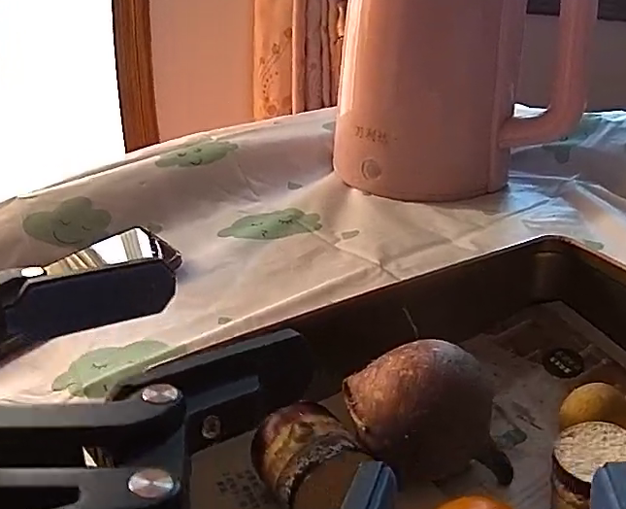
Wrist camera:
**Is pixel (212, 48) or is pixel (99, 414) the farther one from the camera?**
pixel (212, 48)

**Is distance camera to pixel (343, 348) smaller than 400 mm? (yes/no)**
yes

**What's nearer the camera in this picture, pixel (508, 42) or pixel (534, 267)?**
pixel (534, 267)

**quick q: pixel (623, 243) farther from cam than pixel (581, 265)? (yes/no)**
yes

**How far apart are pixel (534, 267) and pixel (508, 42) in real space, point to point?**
~199 mm

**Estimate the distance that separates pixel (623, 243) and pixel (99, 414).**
~327 mm

